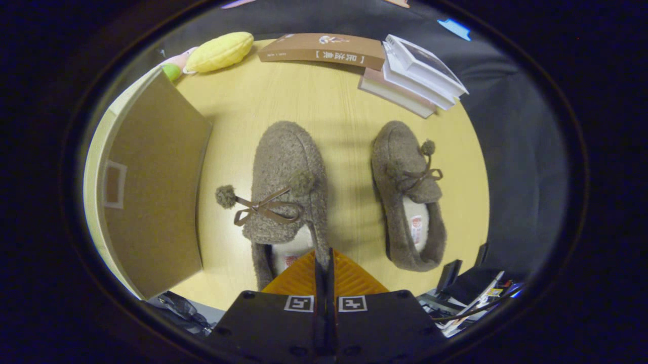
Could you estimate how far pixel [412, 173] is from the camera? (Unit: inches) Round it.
~7 inches
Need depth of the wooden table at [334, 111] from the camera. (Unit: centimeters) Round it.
~25 centimeters
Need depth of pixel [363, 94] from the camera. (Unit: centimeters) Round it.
~27 centimeters
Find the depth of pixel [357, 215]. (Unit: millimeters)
~231 millimeters
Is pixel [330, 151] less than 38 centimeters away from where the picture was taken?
Yep
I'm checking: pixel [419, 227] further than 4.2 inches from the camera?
Yep
